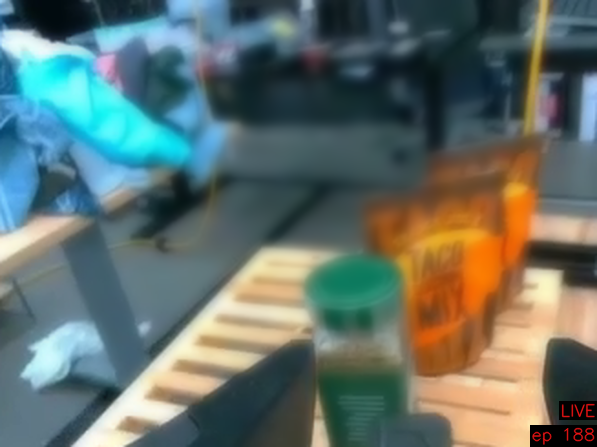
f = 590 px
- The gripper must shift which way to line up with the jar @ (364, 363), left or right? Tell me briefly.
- It's left for the jar @ (364, 363).
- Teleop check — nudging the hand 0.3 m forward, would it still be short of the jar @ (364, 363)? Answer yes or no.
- no
